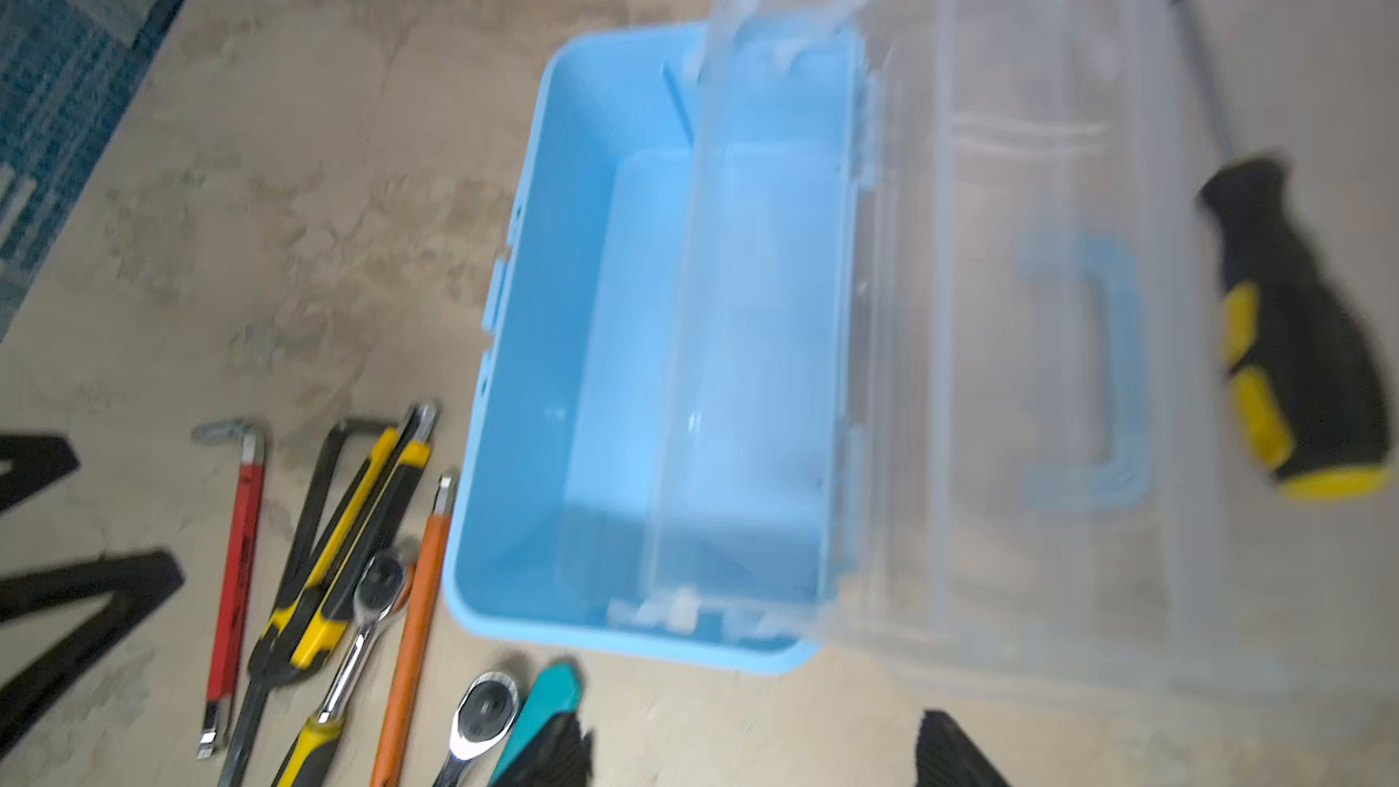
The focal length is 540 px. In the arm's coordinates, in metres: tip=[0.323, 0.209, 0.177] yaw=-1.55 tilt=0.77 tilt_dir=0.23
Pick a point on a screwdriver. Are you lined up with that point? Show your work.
Screwdriver: pixel (1307, 382)
Going straight down, the gripper lands at: (814, 666)
Offset right in the image ≈ 0.123 m
Offset up in the image ≈ 0.067 m
Image right, in the arm's axes = (cos(yaw), sin(yaw)) = (cos(-1.55), sin(-1.55)) = (0.021, -1.000)
Image up, in the arm's axes = (-sin(yaw), cos(yaw)) = (1.000, 0.021)
Move = offset right · image right + offset up · image up = 0.123 · (0.021, -1.000) + 0.067 · (1.000, 0.021) = (0.070, -0.122) m
Target = tip + move = (0.323, 0.209) + (0.070, -0.122) = (0.393, 0.087) m
Length of the move = √(0.070² + (-0.122)²) = 0.141 m
Lined up (within 0.02 m)? 0.141 ≥ 0.02, so no
